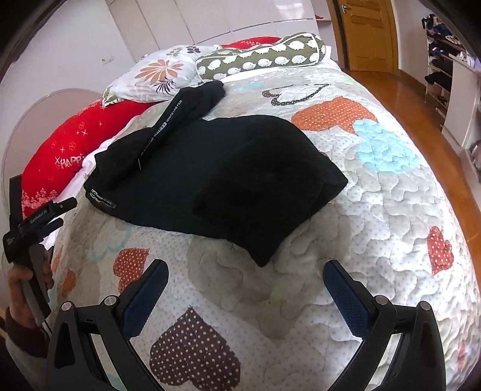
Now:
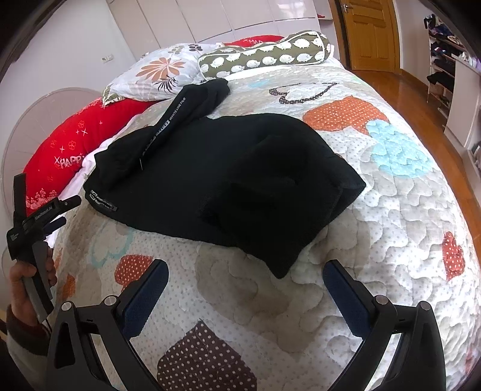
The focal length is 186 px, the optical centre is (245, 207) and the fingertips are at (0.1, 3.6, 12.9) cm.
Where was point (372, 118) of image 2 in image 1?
[359, 117]
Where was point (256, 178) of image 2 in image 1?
[243, 176]
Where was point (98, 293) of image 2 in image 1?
[97, 286]
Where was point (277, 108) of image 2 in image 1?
[269, 109]
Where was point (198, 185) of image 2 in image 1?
[192, 183]
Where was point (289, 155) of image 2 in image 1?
[275, 155]
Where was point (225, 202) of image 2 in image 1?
[214, 198]
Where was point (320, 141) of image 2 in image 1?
[305, 140]
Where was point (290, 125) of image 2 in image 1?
[278, 126]
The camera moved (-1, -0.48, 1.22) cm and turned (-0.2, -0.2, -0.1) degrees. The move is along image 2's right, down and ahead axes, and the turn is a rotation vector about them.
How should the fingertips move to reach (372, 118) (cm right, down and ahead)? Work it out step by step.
In image 1: (359, 117)
Lens distortion: too large to triangulate
Estimated depth ≈ 16.8 cm
Right of the camera ≈ 15.5 cm
Down from the camera ≈ -10.9 cm
From the fingertips = (right, down, depth) − fingertips = (15.5, -10.9, 16.8) − (0.1, 3.6, 12.9) = (15.4, -14.5, 3.9) cm
Between the fingers? no
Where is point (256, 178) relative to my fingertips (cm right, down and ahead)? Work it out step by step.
In image 1: (243, 176)
Lens distortion: small
Without the rotation = (243, 176) rotated by (0.2, 0.2, 0.1) degrees = (244, 175)
Shift in x = 244 − 256 = -12 px
Pixels from centre = 244 − 245 = -1 px
Depth = (focal length × move right − pixels from centre × move ahead) / shift = (186 × (-1) − (-1) × 1.22) / (-12) = (-186 − (-1.22)) / (-12) = -184.78 / (-12) = 15.4 cm
Right of the camera = (x − centre x) × depth / focal length = (256 − 245) × 15.4 / 186 = 0.9 cm
Down from the camera = (y − centre y) × depth / focal length = (178 − 207) × 15.4 / 186 = -2.4 cm
From the fingertips = (right, down, depth) − fingertips = (0.9, -2.4, 15.4) − (0.1, 3.6, 12.9) = (0.8, -6.0, 2.5) cm
Between the fingers? no
